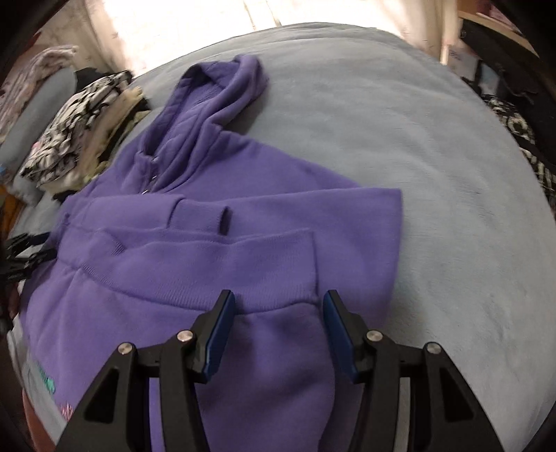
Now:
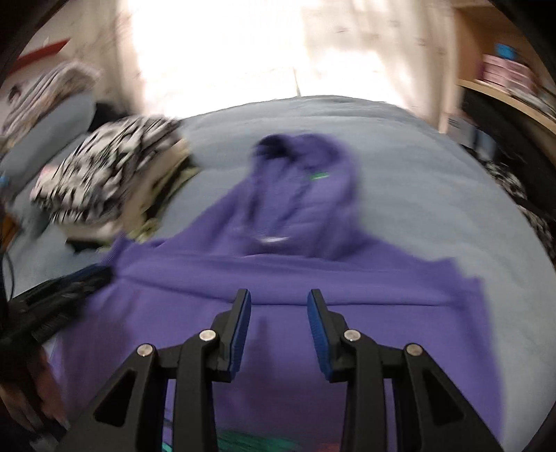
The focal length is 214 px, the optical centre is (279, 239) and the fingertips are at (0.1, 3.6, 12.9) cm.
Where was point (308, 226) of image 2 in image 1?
[175, 141]
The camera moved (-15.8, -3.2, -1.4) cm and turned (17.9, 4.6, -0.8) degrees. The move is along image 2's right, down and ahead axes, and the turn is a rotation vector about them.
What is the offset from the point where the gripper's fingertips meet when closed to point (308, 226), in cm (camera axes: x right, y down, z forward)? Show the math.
Same point in image 1: (175, 141)
Lens distortion: too large to triangulate
Estimated depth ≈ 22.3 cm
Right of the camera = (x - centre x) · depth / focal length = (308 - 279) · 22.3 / 214 = 3.0 cm
Down from the camera = (y - centre y) · depth / focal length = (226 - 239) · 22.3 / 214 = -1.4 cm
From the fingertips = (right, down, depth) - fingertips = (3.0, -1.4, 22.3) - (0.1, 3.6, 12.9) = (2.9, -5.0, 9.4) cm
Between the fingers? no
